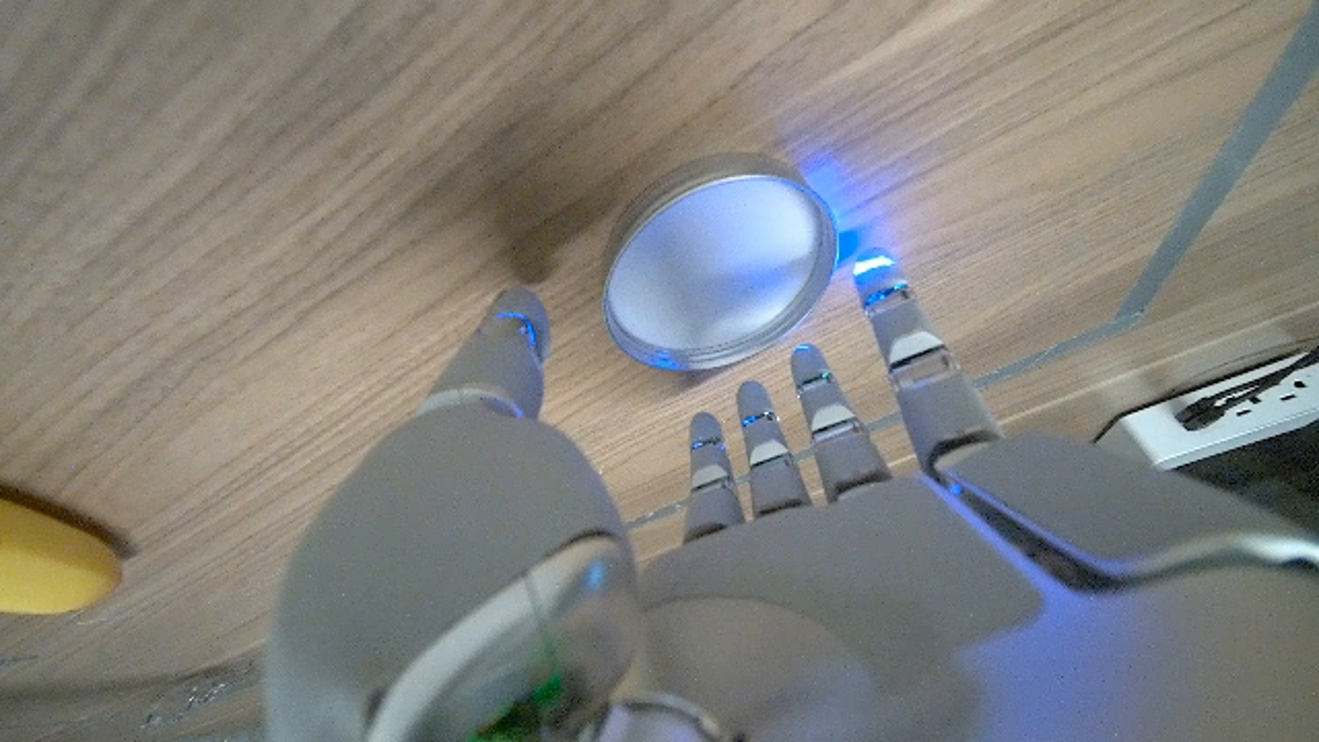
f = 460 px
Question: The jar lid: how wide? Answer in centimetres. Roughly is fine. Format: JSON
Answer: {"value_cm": 8}

